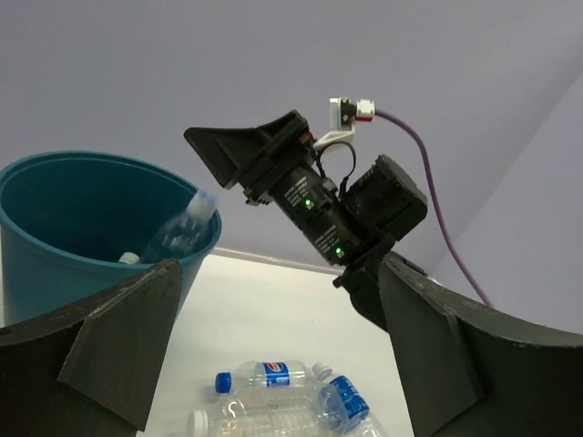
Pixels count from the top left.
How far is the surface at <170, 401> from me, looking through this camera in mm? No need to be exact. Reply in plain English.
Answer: That's 523 mm.
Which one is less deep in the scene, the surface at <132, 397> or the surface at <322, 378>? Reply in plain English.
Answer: Going with the surface at <132, 397>.
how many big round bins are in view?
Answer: There is one big round bin in view.
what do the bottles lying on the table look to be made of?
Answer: They look to be made of clear plastic.
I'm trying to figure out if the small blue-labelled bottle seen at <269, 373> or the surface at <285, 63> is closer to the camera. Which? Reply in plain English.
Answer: The small blue-labelled bottle seen at <269, 373> is closer.
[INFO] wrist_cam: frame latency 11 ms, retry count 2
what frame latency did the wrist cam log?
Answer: The logged frame latency was 11 ms.
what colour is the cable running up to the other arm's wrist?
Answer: Purple
